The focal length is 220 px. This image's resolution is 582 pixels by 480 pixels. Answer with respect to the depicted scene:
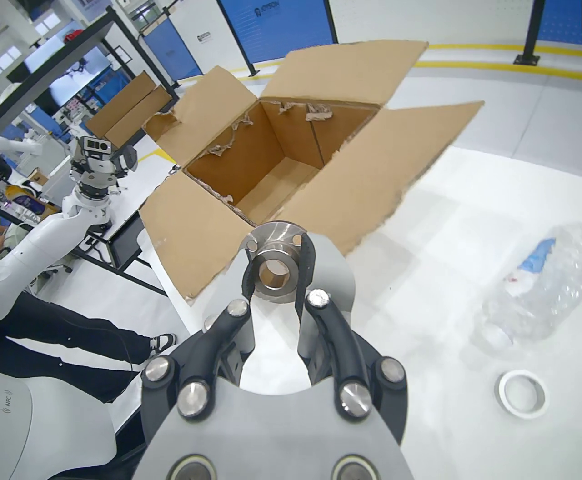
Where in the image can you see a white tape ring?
[520, 393]

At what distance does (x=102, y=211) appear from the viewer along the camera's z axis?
1.943 ft

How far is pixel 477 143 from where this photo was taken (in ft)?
3.40

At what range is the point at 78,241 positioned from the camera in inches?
22.39

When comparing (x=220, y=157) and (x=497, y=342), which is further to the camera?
(x=220, y=157)

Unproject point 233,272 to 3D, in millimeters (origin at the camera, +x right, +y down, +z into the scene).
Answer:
(-22, 15, 106)

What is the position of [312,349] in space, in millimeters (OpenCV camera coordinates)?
(13, 42, 86)

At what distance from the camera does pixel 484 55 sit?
128.7 cm

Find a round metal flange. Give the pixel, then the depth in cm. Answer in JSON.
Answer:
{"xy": [273, 272], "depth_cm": 12.7}

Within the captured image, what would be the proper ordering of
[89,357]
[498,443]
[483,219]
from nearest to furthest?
[498,443], [483,219], [89,357]

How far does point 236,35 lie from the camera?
2328 mm

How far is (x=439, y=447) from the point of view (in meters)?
0.22

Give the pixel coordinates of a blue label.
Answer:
(537, 257)

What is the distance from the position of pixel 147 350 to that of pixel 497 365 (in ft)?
4.43

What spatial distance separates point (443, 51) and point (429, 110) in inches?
83.74

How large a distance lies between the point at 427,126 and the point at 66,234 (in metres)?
0.77

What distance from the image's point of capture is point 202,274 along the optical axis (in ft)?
0.88

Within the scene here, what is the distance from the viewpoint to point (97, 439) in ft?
1.28

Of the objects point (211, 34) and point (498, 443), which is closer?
point (498, 443)

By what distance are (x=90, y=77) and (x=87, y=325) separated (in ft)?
13.67
